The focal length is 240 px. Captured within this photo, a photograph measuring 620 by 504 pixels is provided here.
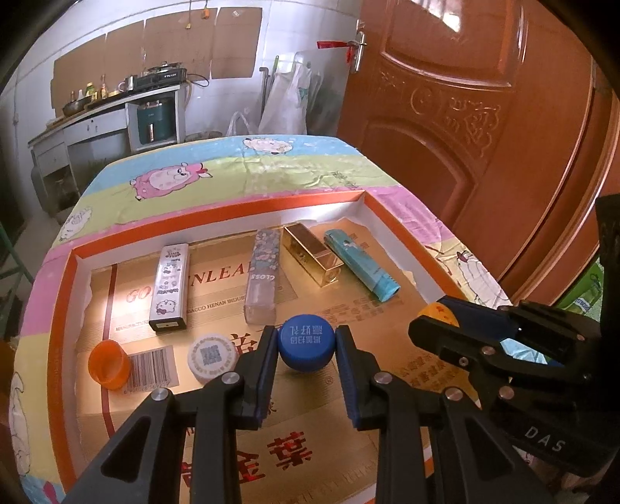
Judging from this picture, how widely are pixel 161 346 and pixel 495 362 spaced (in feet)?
0.589

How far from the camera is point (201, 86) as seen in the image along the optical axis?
1.212 m

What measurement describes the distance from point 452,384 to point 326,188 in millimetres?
266

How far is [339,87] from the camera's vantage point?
1111 mm

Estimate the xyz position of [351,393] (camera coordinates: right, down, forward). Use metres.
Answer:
(0.016, 0.044, 0.077)

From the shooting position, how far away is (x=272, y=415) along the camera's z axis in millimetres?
113

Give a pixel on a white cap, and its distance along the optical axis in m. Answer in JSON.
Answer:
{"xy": [212, 357], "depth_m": 0.115}

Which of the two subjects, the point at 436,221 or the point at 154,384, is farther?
the point at 436,221

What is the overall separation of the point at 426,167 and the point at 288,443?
67.3cm

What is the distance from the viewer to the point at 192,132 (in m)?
1.438

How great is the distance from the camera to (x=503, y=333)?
10.4 cm

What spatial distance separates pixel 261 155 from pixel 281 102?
101.5 centimetres

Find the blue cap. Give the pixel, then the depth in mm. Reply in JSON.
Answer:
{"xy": [306, 339], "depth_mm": 112}

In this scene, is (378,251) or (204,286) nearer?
(204,286)

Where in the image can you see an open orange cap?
(109, 365)

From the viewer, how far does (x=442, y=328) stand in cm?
10.8

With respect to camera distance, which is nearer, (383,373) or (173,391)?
(383,373)

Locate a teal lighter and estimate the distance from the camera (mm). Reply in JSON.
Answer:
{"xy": [362, 268], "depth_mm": 185}

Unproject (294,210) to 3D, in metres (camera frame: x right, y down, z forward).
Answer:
(-0.012, -0.057, 0.217)

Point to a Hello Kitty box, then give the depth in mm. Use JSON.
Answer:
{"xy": [171, 287], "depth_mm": 144}

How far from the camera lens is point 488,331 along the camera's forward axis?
0.370 feet

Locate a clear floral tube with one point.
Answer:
(264, 275)

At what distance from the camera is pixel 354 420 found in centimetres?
6.7
